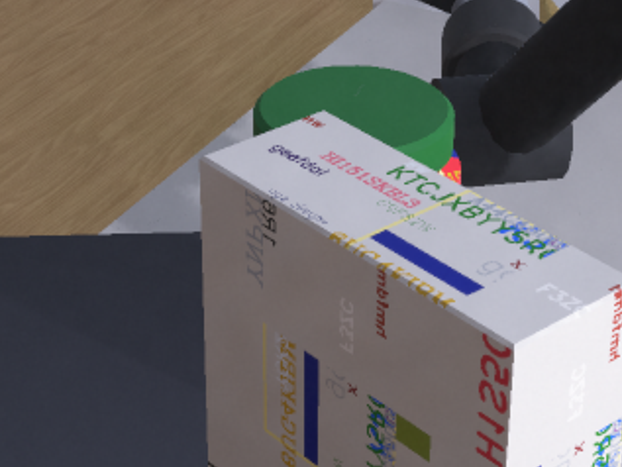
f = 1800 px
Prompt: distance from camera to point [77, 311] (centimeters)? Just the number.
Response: 63.4

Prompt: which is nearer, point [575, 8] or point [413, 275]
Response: point [413, 275]

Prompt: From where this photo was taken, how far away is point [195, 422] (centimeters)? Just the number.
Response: 58.0

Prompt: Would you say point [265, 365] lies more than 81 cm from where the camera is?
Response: no

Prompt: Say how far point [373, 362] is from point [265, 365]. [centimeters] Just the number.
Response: 4.0

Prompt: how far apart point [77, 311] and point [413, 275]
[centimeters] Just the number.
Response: 30.6

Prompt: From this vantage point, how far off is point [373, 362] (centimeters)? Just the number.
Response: 36.2

